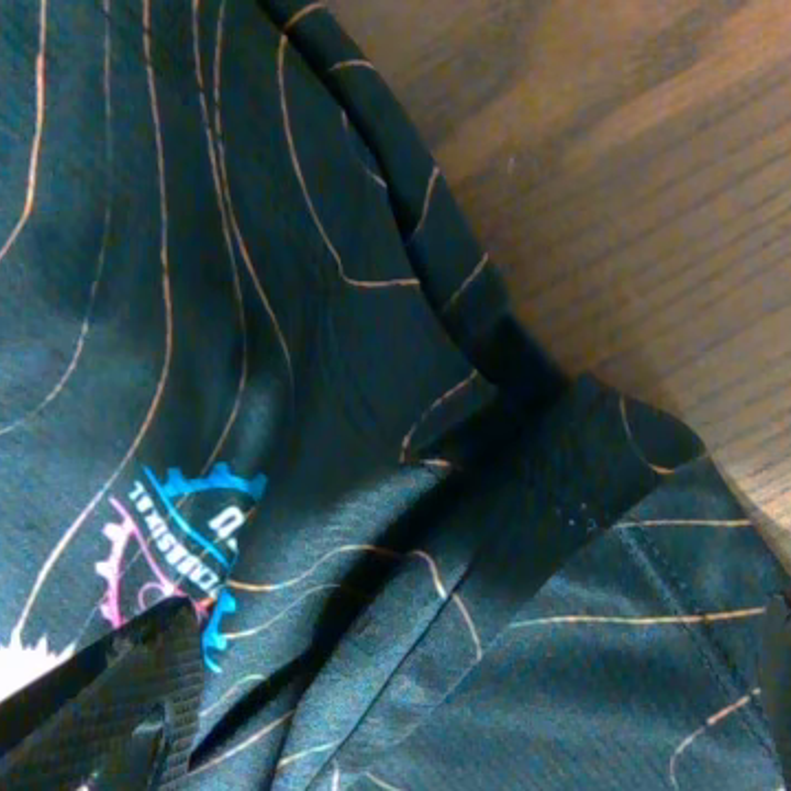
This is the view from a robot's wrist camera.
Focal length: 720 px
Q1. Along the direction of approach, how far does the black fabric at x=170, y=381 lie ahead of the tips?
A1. 1.4in from the fingertips.

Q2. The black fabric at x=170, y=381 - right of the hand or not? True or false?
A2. false

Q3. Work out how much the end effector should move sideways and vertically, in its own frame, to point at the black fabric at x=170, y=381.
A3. Shift 2.0in to the left and 0.9in up.

